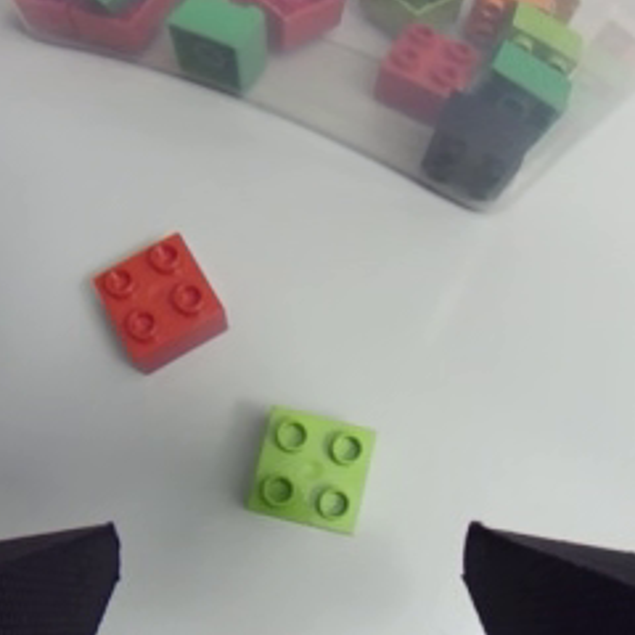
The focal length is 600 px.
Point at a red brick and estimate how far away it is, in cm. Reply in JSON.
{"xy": [162, 297], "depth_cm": 17.9}
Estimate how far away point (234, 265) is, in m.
0.203
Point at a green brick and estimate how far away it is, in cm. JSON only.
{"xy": [316, 469], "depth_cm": 17.1}
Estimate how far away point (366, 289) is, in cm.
20.4
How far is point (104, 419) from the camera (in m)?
0.190
